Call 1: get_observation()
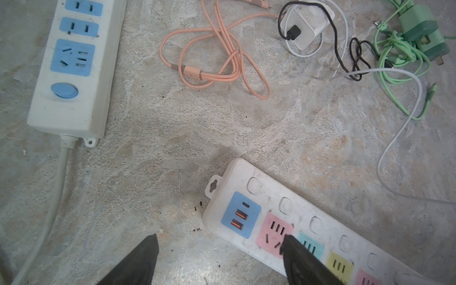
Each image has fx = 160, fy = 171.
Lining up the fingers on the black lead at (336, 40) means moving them 193 mm to the right and 122 mm up.
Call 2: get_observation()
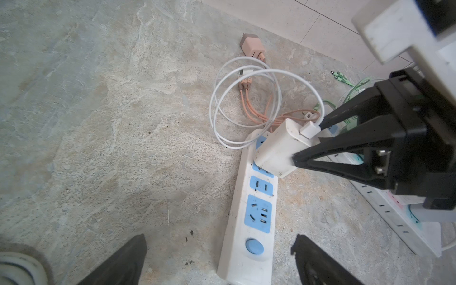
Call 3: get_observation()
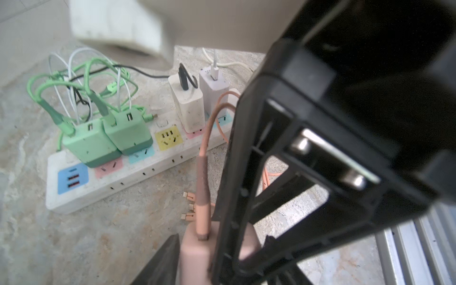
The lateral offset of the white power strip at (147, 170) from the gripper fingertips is 97 mm to the left.
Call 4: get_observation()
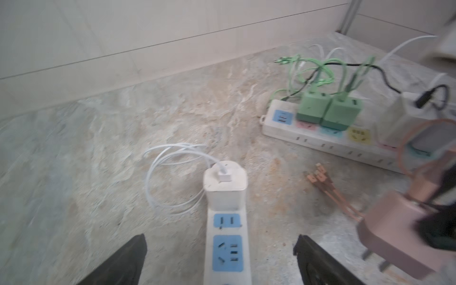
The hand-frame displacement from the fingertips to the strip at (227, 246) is 9 mm to the right, 89 mm down and 58 mm forward.
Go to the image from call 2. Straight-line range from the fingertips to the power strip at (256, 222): 104 mm.
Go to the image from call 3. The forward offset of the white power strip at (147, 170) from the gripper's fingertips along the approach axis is 126 mm.
